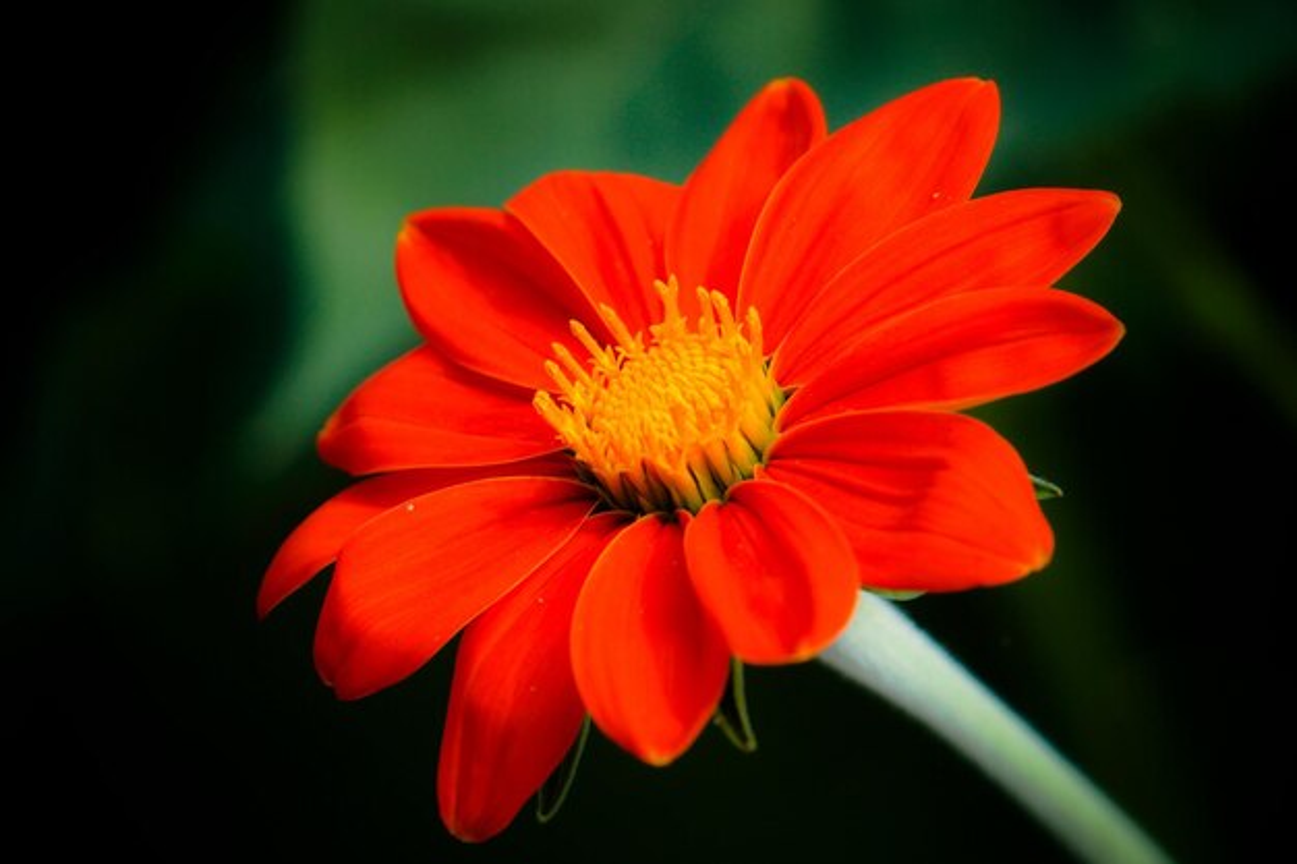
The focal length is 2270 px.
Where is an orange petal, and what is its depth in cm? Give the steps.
Location: (949, 264)
Endpoints: (775, 359), (1115, 197)
Span in pixels = √((1115 − 775)² + (359 − 197)²) = 377 px
True span ≈ 2.9 cm
Depth = focal length × true span / span in pixels = 2270 × 2.9 / 377 = 17.5 cm
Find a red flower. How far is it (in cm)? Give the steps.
Location: (688, 427)
Endpoints: (322, 670), (1092, 191)
Span in pixels = √((1092 − 322)² + (670 − 191)²) = 907 px
True span ≈ 7.0 cm
Depth = focal length × true span / span in pixels = 2270 × 7.0 / 907 = 17.5 cm
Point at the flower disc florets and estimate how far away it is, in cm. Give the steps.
Location: (666, 405)
Endpoints: (560, 436), (769, 373)
Span in pixels = √((769 − 560)² + (436 − 373)²) = 218 px
True span ≈ 1.7 cm
Depth = focal length × true span / span in pixels = 2270 × 1.7 / 218 = 17.7 cm
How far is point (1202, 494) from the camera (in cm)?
21.0
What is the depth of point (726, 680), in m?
0.156
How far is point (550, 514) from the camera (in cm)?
17.9
